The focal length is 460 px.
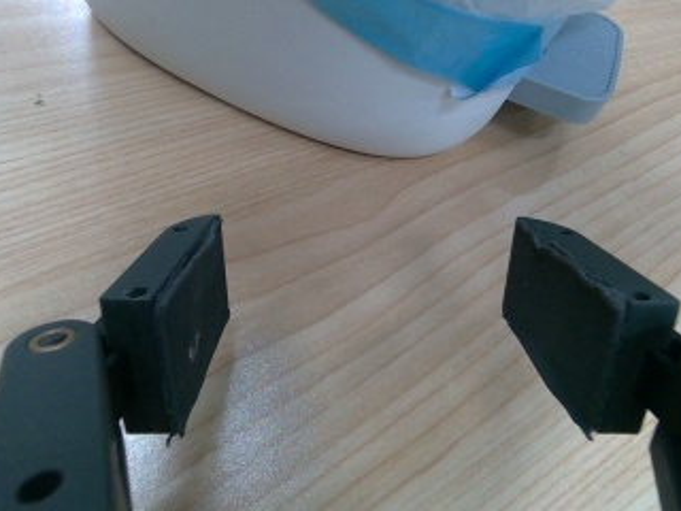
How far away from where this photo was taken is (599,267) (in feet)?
0.266

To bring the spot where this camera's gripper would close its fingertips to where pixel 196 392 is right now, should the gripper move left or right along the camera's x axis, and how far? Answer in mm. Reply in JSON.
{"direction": "left", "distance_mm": 30}

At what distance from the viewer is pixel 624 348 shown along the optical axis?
0.237 ft

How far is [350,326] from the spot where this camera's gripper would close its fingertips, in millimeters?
30

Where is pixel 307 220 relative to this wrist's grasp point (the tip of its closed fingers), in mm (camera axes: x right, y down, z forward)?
(-14, -6, 35)

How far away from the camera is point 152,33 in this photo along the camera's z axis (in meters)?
0.153

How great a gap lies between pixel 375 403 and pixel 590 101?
0.124 m

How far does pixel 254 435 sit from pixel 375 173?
0.093m

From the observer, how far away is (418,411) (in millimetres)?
116

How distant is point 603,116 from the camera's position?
20.6 centimetres

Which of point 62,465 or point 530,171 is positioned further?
point 530,171

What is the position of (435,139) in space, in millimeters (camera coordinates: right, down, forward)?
(32, -39, 157)

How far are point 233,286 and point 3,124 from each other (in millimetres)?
90

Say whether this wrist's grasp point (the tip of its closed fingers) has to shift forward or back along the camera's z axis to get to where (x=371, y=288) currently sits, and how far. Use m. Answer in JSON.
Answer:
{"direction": "forward", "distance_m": 0.026}

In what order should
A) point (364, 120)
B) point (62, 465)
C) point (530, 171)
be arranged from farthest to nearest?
1. point (530, 171)
2. point (364, 120)
3. point (62, 465)

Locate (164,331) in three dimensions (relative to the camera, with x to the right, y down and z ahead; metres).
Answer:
(-0.027, 0.011, 0.070)

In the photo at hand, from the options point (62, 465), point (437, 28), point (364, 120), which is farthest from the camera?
point (364, 120)

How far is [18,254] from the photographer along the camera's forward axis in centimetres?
11.9

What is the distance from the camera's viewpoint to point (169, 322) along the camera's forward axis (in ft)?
0.234

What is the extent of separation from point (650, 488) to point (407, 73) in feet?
0.412

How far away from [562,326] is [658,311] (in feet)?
0.058

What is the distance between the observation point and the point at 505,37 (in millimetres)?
114

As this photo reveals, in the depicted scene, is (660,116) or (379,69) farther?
(660,116)

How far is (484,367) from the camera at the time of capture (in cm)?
12.7

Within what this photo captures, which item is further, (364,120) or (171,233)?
(364,120)

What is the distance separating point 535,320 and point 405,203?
0.069m

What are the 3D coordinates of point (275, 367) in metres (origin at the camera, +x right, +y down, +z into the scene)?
(-0.016, 0.028, 0.116)
